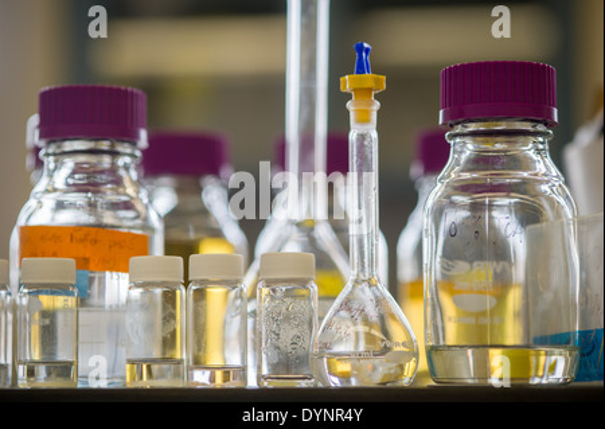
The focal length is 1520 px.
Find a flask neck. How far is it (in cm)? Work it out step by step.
Position in the image: (363, 202)
Edge pixels: (363, 127), (363, 279)
Span in the image = 279 - 127 = 152 px
Physical span ≈ 7.2 cm
Depth = focal length * physical span / span in the image = 1520 * 7.2 / 152 = 72.0 cm
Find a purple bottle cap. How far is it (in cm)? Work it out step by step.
Position in the image: (499, 92)
Edge pixels: (441, 92), (555, 90)
Span in the image = sqrt((555 - 441)^2 + (92 - 90)^2) = 114 px
Physical span ≈ 5.2 cm
Depth = focal length * physical span / span in the image = 1520 * 5.2 / 114 = 69.3 cm
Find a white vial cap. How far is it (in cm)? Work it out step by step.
Position in the image: (287, 265)
Edge pixels: (261, 265), (313, 265)
Span in the image = 313 - 261 = 52 px
Physical span ≈ 2.4 cm
Depth = focal length * physical span / span in the image = 1520 * 2.4 / 52 = 70.2 cm
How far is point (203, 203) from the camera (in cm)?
93.4
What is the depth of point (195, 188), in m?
0.935
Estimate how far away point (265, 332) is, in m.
0.709
